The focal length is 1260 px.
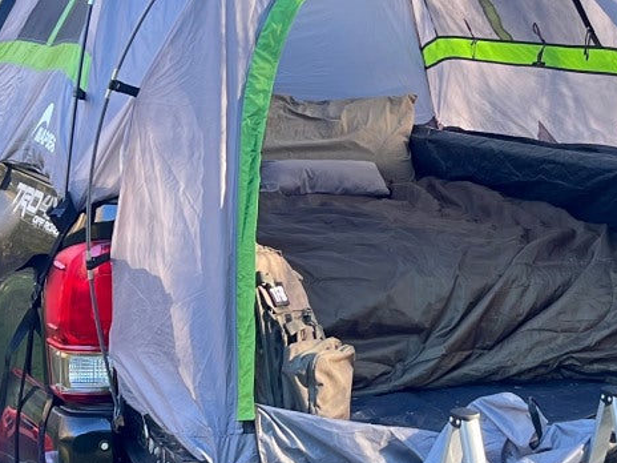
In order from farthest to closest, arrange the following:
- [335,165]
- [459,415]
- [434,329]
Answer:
[335,165] → [434,329] → [459,415]

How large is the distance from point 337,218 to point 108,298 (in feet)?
5.06

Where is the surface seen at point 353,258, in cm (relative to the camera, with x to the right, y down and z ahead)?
(13, 8, 384)

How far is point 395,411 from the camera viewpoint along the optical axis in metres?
3.43

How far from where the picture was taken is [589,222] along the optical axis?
455cm

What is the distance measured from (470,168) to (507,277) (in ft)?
4.93

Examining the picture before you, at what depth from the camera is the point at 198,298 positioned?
2919 millimetres

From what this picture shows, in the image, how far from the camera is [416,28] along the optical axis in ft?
19.5

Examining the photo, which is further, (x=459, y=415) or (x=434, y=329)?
(x=434, y=329)

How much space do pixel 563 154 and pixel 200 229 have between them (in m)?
2.24

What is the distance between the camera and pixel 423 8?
19.4 ft

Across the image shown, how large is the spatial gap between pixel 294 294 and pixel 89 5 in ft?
3.10

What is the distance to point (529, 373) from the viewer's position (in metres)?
3.81

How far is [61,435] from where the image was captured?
293cm

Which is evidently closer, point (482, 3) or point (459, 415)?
point (459, 415)

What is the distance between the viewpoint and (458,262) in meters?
3.93

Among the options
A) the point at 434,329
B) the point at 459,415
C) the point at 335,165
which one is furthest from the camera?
the point at 335,165

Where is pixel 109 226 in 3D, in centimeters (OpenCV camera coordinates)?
(-47, -1, 298)

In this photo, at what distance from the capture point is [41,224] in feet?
10.1

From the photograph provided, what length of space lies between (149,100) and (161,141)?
0.11 m

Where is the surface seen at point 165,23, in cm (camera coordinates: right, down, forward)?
(-35, -51, 305)

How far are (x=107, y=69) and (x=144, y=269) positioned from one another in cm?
60

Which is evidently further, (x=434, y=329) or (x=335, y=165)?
(x=335, y=165)
